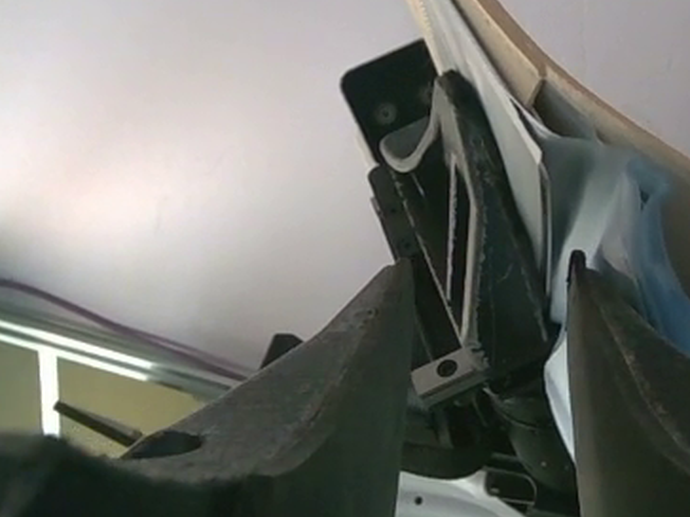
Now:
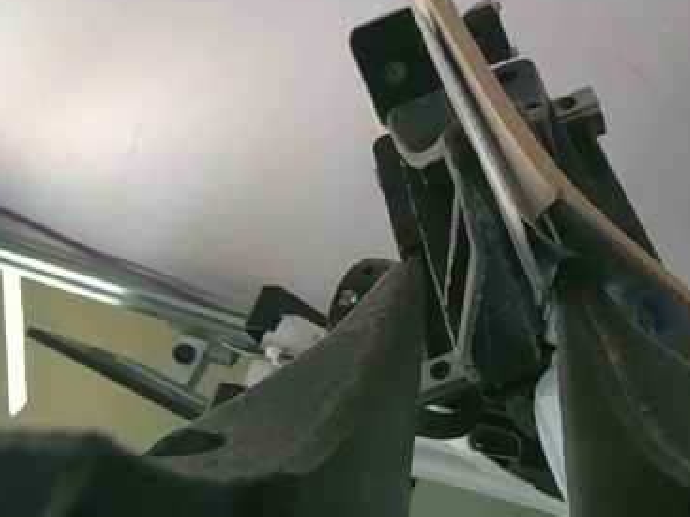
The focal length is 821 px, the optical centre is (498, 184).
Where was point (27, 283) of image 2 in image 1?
[62, 363]
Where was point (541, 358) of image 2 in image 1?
moved
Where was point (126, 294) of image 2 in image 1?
[153, 368]
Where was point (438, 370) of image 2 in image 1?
moved
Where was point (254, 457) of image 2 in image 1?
on the gripper
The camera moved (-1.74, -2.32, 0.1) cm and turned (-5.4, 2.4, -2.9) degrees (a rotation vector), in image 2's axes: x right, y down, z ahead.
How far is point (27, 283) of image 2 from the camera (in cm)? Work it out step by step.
Same point in image 1: (62, 363)
Lens distortion: small
With the camera's turn undone = (62, 363) rotated by (5.4, -2.4, 2.9) degrees = (17, 263)
Parallax in y = 263 − 283 = -20 px
Pixels from centre = 263 − 184 = 79 px
Depth = (focal length × move down − pixels from centre × move ahead) / parallax = (821 × (-2.32) − 79 × 0.1) / (-20) = (-1904.72 − 7.9) / (-20) = -1912.62 / (-20) = 95.6 cm
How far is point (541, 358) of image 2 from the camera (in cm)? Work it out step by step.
Same point in image 1: it moved, so can't triangulate
Estimated depth ≈ 21.4 cm
